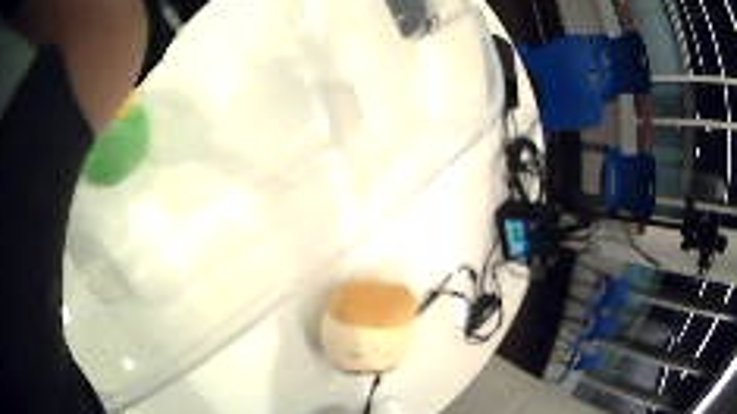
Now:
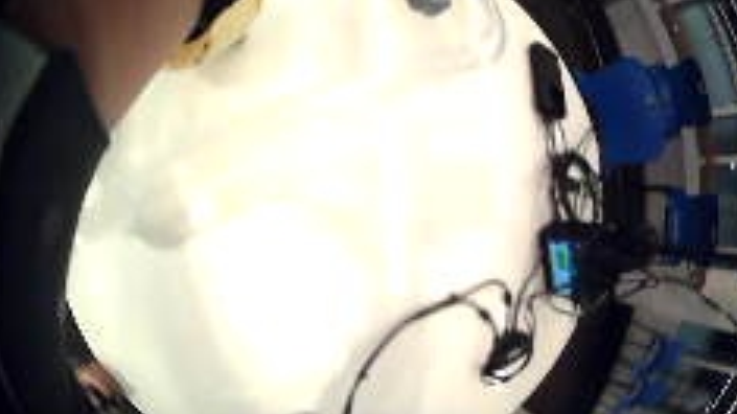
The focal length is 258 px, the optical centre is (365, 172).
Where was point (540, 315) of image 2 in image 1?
[502, 280]
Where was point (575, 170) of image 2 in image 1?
[525, 154]
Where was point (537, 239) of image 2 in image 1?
[494, 218]
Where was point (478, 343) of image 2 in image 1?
[456, 313]
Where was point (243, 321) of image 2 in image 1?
[257, 347]
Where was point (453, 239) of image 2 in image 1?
[426, 234]
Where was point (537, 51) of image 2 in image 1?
[494, 46]
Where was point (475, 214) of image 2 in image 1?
[443, 208]
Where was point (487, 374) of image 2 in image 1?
[469, 335]
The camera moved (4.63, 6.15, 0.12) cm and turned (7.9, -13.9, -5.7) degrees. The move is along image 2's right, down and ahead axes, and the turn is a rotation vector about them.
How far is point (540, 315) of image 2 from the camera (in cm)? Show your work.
Same point in image 1: (502, 280)
Lens distortion: too large to triangulate
Depth by eye: about 34.7 cm
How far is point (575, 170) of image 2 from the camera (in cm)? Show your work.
Same point in image 1: (525, 154)
Lens distortion: too large to triangulate
Depth by eye: about 37.9 cm
